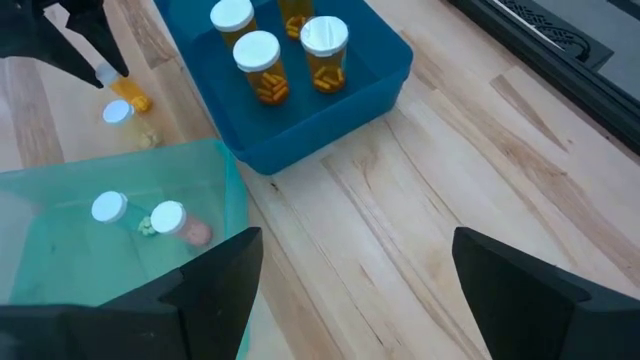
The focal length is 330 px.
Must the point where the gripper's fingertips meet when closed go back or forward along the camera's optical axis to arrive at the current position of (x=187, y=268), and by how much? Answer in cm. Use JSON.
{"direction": "back", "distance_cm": 3.3}

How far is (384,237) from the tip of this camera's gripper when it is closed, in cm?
19.1

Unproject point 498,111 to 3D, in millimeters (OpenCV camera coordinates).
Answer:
(180, -76, 334)

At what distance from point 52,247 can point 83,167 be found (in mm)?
109

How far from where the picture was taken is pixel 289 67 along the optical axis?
1.274ft

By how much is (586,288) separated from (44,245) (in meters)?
0.43

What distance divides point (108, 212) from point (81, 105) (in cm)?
23.6

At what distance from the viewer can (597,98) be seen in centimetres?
31.2

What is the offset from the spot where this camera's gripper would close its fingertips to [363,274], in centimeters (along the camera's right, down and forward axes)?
(2.3, 5.9, 17.2)

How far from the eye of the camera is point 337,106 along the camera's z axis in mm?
277

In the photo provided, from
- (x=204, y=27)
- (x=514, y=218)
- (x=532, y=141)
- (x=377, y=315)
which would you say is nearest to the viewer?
(x=377, y=315)

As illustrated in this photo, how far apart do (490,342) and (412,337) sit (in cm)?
19.3

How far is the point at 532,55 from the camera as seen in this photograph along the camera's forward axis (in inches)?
13.53

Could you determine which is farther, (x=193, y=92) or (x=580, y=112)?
(x=193, y=92)

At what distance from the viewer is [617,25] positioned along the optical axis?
732 mm

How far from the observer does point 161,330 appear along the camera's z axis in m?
0.06

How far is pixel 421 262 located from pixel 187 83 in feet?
1.11

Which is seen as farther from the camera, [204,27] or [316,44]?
[204,27]

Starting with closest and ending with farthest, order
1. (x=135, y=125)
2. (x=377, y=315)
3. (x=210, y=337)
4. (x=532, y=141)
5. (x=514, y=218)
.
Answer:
(x=210, y=337) → (x=377, y=315) → (x=514, y=218) → (x=532, y=141) → (x=135, y=125)

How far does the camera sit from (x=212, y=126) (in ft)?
1.21

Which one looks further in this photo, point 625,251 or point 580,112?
point 580,112

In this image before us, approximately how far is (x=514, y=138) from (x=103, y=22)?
40.6 centimetres

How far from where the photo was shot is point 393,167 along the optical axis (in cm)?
32.1

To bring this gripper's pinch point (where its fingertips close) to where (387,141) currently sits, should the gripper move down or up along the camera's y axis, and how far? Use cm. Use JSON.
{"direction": "up", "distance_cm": 6.3}

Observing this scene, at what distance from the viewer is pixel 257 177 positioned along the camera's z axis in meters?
0.33

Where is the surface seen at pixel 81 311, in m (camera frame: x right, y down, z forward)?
(-0.030, 0.016, 0.040)

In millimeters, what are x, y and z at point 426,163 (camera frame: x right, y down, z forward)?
(100, -21, 319)
